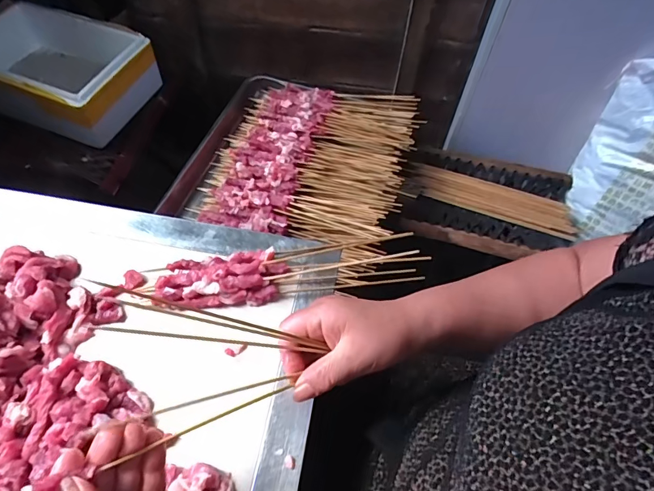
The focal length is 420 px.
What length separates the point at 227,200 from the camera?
646 millimetres

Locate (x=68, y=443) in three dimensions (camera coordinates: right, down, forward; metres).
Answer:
(-0.203, 0.154, 0.323)

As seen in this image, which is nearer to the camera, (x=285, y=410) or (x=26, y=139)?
(x=285, y=410)

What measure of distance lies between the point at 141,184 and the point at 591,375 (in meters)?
1.066

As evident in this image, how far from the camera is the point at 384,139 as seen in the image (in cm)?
75.6

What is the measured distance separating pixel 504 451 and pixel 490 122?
80.0 centimetres

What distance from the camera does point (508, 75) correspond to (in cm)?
81.3

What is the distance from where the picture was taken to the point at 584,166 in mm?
812

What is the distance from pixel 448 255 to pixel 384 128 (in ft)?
0.853

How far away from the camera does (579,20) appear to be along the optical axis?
0.736 m

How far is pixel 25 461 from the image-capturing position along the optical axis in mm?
327

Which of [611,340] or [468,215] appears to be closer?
[611,340]

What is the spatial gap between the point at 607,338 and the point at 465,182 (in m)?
0.627

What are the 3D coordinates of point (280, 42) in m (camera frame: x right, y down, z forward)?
(-0.105, -0.454, 0.915)

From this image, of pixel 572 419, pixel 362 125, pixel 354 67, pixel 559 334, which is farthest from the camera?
pixel 354 67

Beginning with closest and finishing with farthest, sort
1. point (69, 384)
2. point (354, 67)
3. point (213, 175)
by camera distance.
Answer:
point (69, 384) → point (213, 175) → point (354, 67)

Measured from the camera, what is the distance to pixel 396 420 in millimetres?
443

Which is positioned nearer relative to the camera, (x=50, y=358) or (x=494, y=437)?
(x=494, y=437)

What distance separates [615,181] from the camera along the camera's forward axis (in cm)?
78.3

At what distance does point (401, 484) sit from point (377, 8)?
79.7 cm

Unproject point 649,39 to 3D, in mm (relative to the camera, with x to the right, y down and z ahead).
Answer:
(590, -380, 793)

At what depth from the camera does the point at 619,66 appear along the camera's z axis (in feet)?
2.760

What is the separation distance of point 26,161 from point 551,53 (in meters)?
1.026
